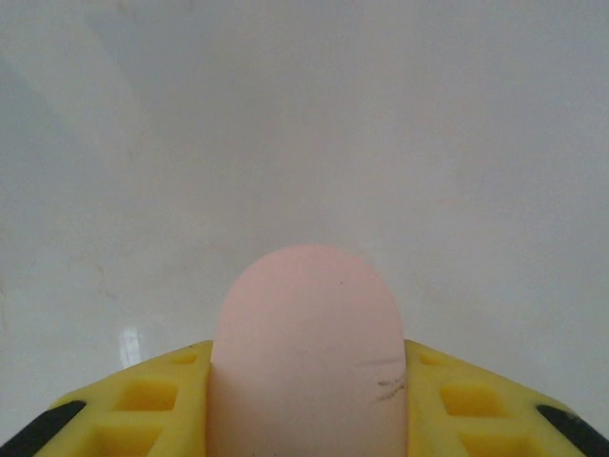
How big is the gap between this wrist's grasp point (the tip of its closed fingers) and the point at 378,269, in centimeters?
9.2

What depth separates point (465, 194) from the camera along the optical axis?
0.628 ft

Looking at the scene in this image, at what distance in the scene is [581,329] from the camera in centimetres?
15.8

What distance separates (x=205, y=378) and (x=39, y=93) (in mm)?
274

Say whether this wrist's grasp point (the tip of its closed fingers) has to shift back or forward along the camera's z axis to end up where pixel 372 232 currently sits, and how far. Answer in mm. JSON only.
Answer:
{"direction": "forward", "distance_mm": 92}

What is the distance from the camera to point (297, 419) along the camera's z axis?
6.6 cm

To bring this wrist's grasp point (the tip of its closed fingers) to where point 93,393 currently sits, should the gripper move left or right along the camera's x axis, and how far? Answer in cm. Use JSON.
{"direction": "left", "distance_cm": 3.8}

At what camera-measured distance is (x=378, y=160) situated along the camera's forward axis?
0.205m

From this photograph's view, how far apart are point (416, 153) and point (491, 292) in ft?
0.271

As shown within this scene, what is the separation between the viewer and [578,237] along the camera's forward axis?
176 millimetres

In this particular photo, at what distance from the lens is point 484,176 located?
195 mm

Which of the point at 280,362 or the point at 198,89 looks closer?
the point at 280,362

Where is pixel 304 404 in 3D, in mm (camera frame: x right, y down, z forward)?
(0, 31, 67)

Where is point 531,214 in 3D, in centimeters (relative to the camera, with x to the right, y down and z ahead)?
(11.3, -0.7, 18.3)

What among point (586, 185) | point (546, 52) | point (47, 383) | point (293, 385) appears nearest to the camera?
point (293, 385)

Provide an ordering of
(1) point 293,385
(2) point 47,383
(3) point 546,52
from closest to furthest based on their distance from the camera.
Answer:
(1) point 293,385 → (2) point 47,383 → (3) point 546,52

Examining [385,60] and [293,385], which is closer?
[293,385]

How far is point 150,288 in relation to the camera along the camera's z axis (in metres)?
0.184

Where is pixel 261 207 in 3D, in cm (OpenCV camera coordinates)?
(-2.2, -1.1, 19.9)

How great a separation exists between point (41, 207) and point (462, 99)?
253 mm

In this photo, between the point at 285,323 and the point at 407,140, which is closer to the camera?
the point at 285,323

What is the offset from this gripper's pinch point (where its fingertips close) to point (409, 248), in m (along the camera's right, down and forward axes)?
(0.050, -0.024, 0.087)

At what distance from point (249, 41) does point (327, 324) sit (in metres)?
0.243

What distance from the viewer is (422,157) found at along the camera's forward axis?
0.669 feet

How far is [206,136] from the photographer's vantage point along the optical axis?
0.224 m
